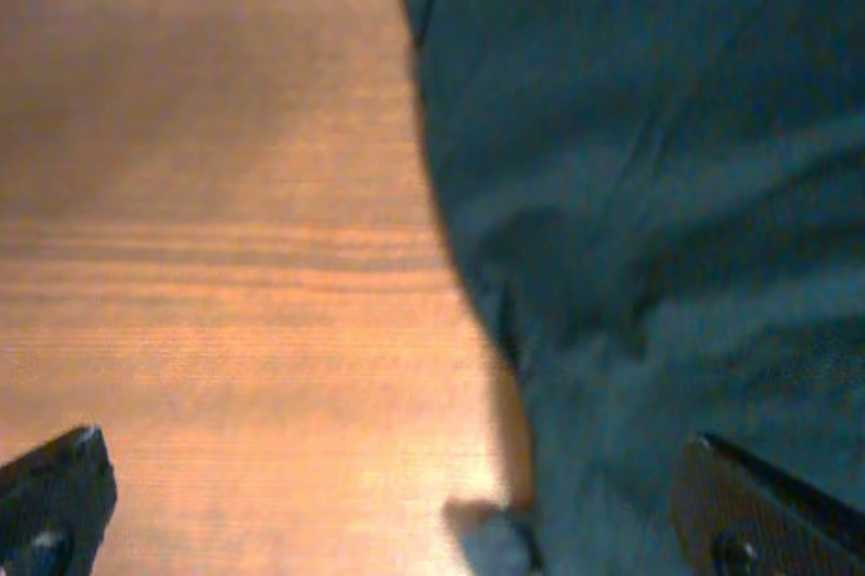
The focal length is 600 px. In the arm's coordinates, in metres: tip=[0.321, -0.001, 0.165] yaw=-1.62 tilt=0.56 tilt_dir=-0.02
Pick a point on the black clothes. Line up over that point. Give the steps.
Black clothes: at (604, 447)
Where the gripper would land: (398, 368)
Gap right in the picture ≈ 0.089 m
Gap up in the picture ≈ -0.032 m
Picture right, in the arm's axes = (cos(yaw), sin(yaw)) = (cos(-1.62), sin(-1.62)) = (-0.049, -0.999)
Picture up, in the arm's axes = (-sin(yaw), cos(yaw)) = (0.999, -0.049)
Move = gap right · picture right + gap up · picture up = 0.089 · (-0.049, -0.999) + (-0.032) · (0.999, -0.049) = (-0.036, -0.087) m
Goal = tip + move = (0.321, -0.001) + (-0.036, -0.087) = (0.285, -0.088) m
Length of the move = √((-0.036)² + (-0.087)²) = 0.094 m
Lined up before the move (within 0.02 m)? 0.094 ≥ 0.02, so no
